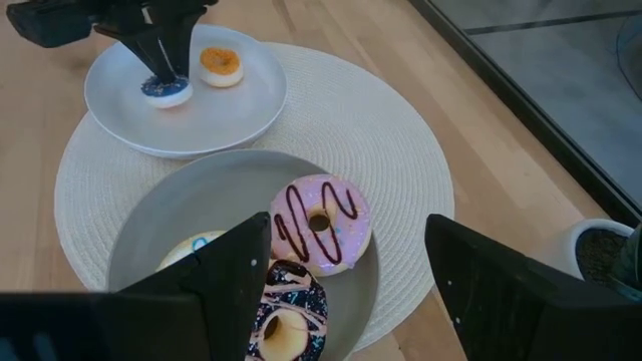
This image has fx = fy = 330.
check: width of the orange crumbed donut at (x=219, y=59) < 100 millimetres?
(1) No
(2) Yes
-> (2)
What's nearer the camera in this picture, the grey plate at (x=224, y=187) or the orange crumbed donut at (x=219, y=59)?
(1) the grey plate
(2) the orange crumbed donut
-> (1)
